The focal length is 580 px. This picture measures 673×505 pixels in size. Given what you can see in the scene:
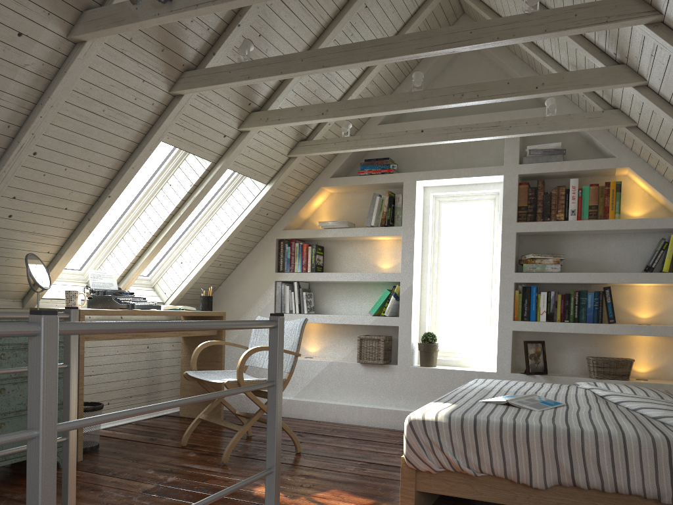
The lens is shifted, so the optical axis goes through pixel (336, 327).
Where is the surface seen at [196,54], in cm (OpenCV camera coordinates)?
(-66, -130, 275)

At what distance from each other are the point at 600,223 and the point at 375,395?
190cm

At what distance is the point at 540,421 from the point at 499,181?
2389 millimetres

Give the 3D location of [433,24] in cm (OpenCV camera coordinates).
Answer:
(64, -200, 382)

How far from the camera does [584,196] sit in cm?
371

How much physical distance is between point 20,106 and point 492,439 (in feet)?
7.52

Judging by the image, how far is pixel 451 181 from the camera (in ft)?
13.4

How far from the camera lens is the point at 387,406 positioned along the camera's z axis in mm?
4218

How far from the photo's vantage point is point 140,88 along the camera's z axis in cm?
269

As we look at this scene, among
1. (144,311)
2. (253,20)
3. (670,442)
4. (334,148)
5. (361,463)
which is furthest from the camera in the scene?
(334,148)

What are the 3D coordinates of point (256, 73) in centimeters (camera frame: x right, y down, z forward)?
(-36, -115, 261)

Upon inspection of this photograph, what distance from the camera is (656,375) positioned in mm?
3702

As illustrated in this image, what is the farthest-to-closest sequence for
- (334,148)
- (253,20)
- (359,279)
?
(359,279)
(334,148)
(253,20)

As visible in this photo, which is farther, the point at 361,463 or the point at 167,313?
the point at 167,313

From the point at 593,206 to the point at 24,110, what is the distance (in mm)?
3200

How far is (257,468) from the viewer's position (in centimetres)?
303

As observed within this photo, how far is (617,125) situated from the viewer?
312 centimetres

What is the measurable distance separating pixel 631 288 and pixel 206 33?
116 inches

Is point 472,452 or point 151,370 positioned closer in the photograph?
point 472,452

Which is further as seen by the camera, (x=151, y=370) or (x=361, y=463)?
(x=151, y=370)

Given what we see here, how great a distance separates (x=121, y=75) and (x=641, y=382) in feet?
10.9

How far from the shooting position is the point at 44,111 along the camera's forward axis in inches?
94.9

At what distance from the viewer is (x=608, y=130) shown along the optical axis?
358cm
